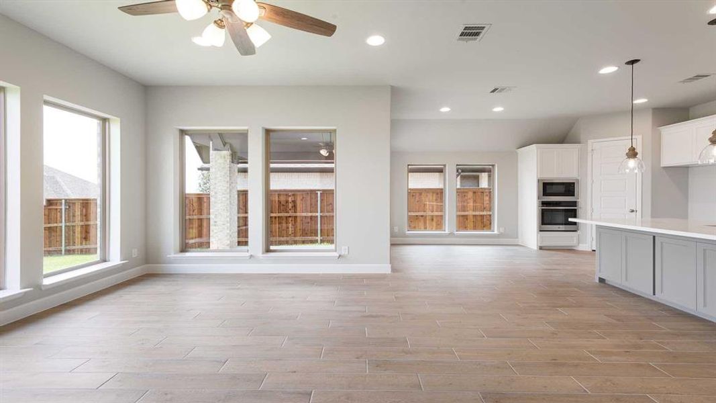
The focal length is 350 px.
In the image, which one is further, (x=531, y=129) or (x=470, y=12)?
(x=531, y=129)

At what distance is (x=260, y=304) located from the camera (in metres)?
3.66

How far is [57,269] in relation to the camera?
153 inches

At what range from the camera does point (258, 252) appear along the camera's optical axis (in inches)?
204

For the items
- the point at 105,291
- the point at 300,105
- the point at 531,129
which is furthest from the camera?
the point at 531,129

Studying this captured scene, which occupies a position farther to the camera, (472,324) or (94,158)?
(94,158)

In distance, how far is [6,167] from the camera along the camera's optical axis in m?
3.29

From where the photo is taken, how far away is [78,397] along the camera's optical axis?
199cm

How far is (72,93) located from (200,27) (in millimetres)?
1756

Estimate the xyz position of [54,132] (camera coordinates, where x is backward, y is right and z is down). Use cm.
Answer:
(-379, -327, -74)

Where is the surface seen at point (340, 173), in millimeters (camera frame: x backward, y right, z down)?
(-5086, -251, -401)

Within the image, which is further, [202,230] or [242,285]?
[202,230]

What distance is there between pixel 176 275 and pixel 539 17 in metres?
5.34

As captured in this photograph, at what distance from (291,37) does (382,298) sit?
2.90m

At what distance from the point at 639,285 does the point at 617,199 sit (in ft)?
11.9

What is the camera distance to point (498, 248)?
7.73 m

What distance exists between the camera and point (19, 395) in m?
2.00

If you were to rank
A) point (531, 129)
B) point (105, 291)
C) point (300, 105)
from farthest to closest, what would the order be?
point (531, 129) > point (300, 105) > point (105, 291)

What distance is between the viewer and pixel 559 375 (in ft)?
7.29

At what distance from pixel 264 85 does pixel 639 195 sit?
22.5 ft

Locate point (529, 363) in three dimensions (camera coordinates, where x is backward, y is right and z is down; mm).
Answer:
(-2369, 1148, 1088)

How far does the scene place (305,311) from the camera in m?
3.43

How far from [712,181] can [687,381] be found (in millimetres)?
5641
